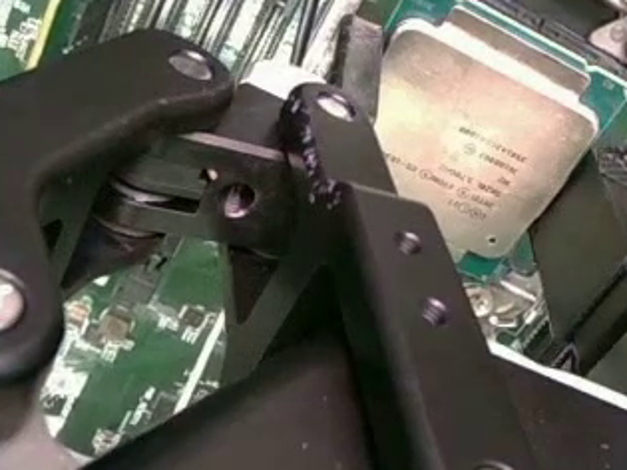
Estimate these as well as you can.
Operator: Pixel (277, 439) and pixel (227, 52): how much farther off is the second one?
Robot: Approx. 9.5 centimeters
Operator: How long would a straight line from the cpu @ (486, 132) to pixel (227, 52) be?
Robot: Approx. 5.6 centimeters
Operator: How far off is the cpu @ (486, 132) from whoever took this picture?
Robot: Approx. 14.8 centimeters
